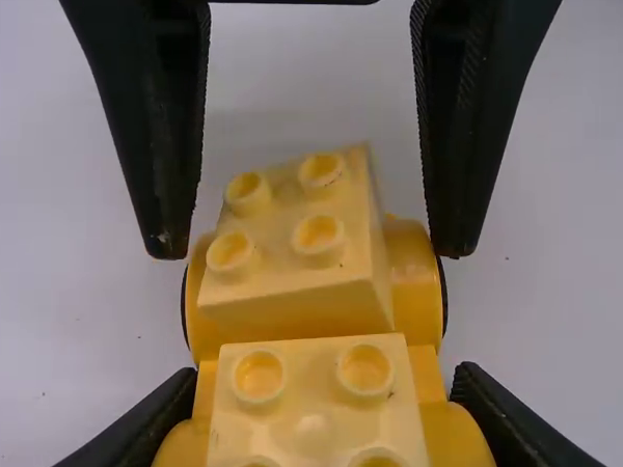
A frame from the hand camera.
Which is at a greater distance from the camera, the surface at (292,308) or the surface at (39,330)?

The surface at (39,330).

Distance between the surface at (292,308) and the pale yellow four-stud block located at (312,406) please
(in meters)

0.017 m.

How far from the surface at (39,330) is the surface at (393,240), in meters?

0.106 m.

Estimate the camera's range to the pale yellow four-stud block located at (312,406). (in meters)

0.060 m.

